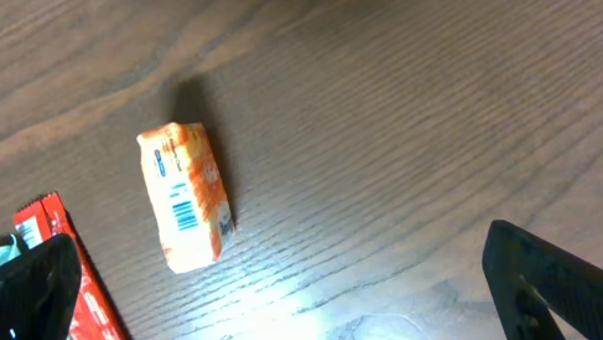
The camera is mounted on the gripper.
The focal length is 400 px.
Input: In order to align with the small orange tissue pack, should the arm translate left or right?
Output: Pretty sure it's left.
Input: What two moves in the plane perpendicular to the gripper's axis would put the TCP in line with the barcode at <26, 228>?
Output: The in-plane displacement from the gripper axis to the barcode at <26, 228> amounts to 0.163 meters left and 0.106 meters down.
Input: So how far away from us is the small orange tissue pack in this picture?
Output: The small orange tissue pack sits about 0.204 meters away.
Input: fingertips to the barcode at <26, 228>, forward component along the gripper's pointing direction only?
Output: Roughly 0.136 meters ahead of the tips.
